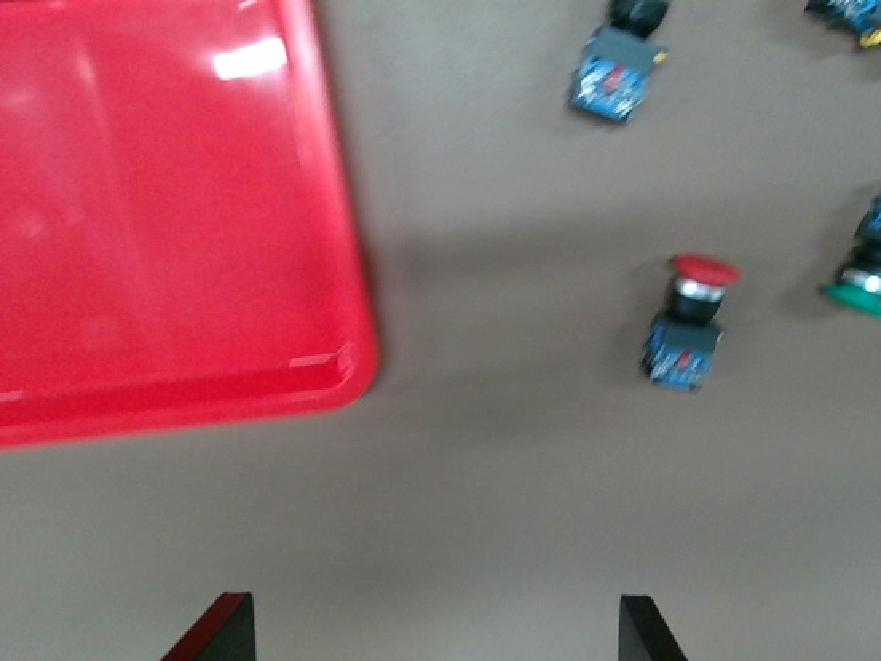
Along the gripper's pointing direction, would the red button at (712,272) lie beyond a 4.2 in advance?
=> yes
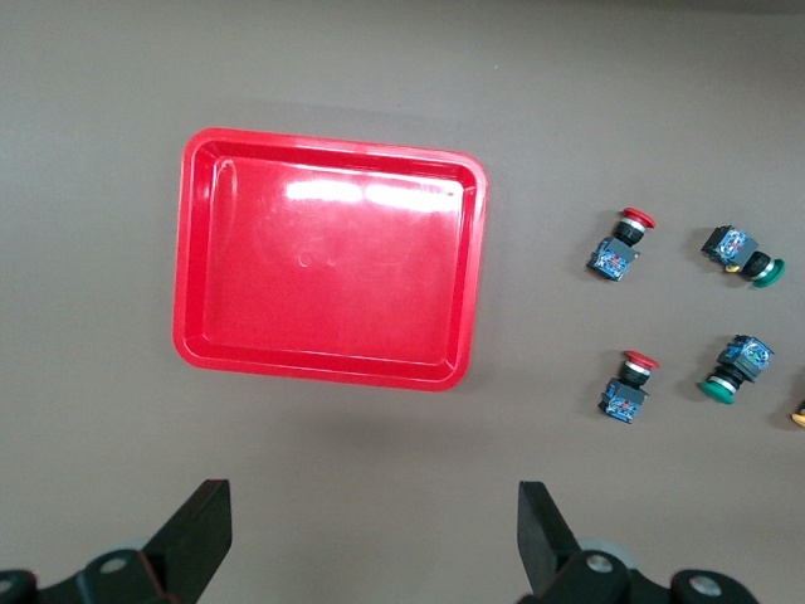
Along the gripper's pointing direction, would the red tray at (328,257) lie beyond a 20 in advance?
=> no
